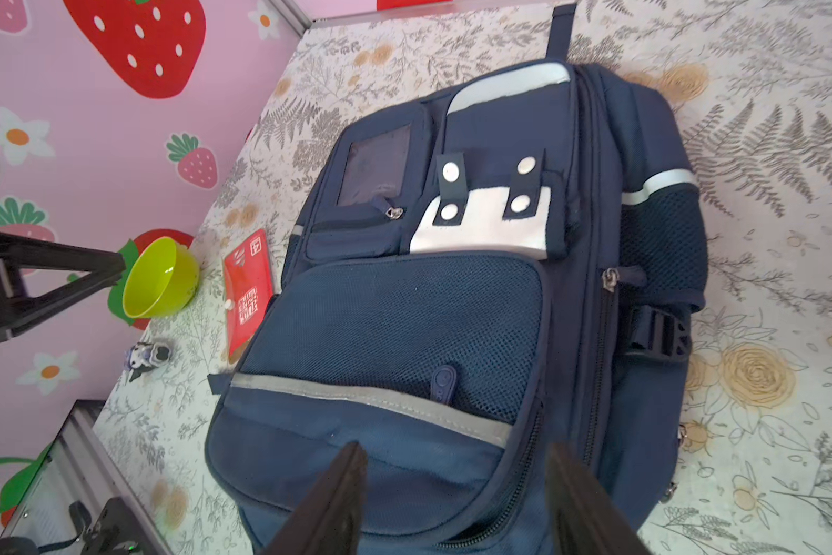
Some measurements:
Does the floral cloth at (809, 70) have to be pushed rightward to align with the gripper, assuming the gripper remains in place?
No

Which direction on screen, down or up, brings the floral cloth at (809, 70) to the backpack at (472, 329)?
Down

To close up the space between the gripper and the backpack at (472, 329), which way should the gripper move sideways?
Right

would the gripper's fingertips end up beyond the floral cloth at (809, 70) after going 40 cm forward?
Yes

